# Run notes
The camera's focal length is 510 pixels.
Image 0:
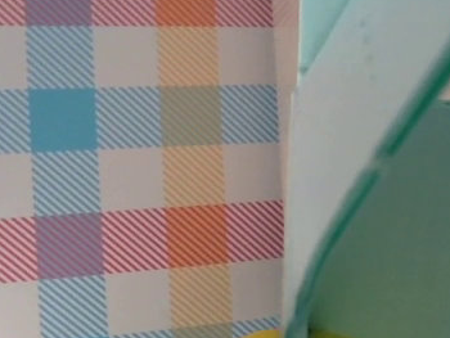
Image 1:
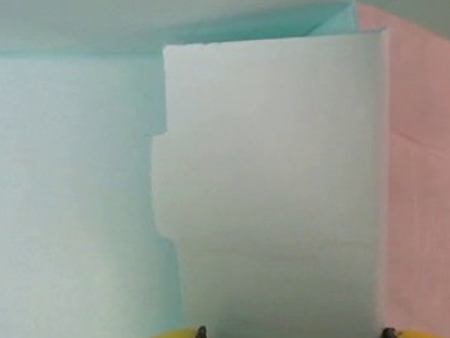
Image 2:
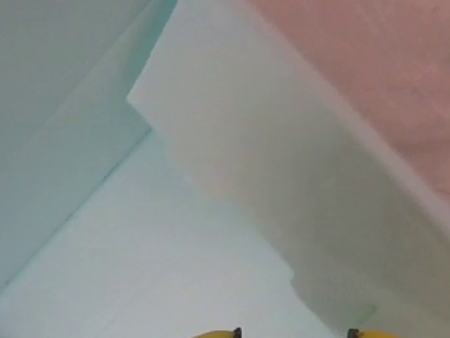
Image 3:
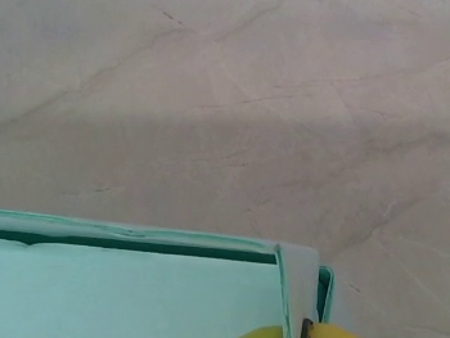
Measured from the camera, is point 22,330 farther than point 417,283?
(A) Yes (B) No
(B)

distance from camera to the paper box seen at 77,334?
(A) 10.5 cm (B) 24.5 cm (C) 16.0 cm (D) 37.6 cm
(A)

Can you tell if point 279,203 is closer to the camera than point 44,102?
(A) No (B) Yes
(B)

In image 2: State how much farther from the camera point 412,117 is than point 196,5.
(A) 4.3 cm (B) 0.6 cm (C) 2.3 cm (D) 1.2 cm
(C)

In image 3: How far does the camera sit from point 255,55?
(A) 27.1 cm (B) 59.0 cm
(A)

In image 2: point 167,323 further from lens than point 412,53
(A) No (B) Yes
(B)

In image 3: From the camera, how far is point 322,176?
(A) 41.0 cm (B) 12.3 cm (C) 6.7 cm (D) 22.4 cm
(D)

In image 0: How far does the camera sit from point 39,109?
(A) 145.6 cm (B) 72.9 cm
(B)

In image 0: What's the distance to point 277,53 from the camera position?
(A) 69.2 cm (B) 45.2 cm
(A)

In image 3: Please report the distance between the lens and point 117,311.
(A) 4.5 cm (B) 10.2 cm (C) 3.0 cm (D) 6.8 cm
(B)

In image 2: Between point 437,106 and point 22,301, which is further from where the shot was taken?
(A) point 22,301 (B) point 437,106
(A)

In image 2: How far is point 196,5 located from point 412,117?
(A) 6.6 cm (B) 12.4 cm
(A)

